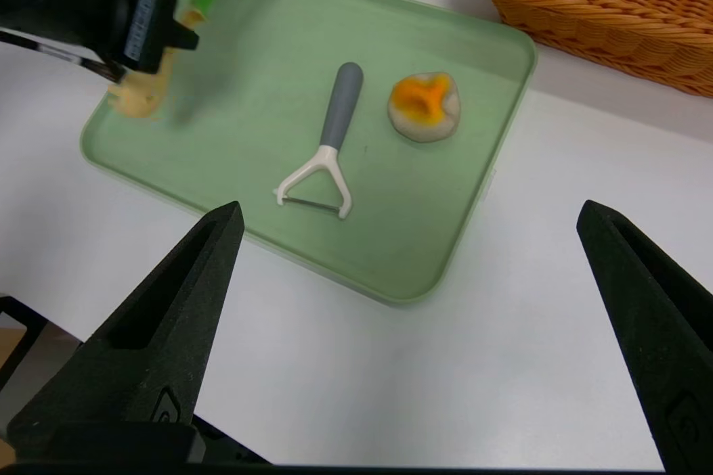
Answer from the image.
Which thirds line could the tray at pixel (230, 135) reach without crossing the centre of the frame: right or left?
left
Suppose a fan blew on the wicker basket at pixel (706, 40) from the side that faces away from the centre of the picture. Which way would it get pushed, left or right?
left
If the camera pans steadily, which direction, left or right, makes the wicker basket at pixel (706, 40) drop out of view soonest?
left
